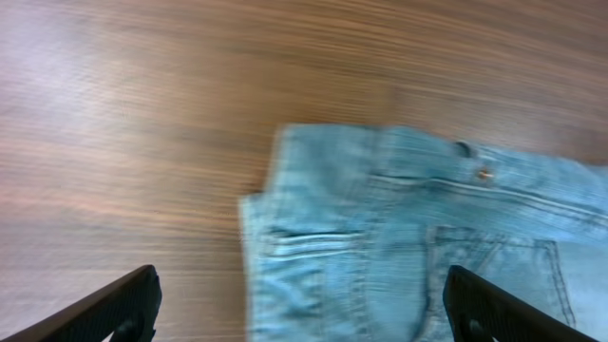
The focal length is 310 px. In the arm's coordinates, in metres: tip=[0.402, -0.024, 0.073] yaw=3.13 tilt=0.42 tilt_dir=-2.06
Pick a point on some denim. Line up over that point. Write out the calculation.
Denim: at (389, 203)
Where the gripper would land: (273, 216)
Gap right in the image ≈ 0.073 m
Gap up in the image ≈ 0.005 m
Image right, in the arm's axes = (cos(yaw), sin(yaw)) = (cos(3.13), sin(3.13)) = (-1.000, 0.012)
Image up, in the arm's axes = (-sin(yaw), cos(yaw)) = (-0.012, -1.000)
Move = gap right × image right + gap up × image up = 0.073 × (-1.000, 0.012) + 0.005 × (-0.012, -1.000) = (-0.073, -0.004) m
Target = tip + move = (0.402, -0.024) + (-0.073, -0.004) = (0.329, -0.028) m
Distance to move = √((-0.073)² + (-0.004)²) = 0.073 m
Already lined up (within 0.02 m)? 0.073 ≥ 0.02, so no
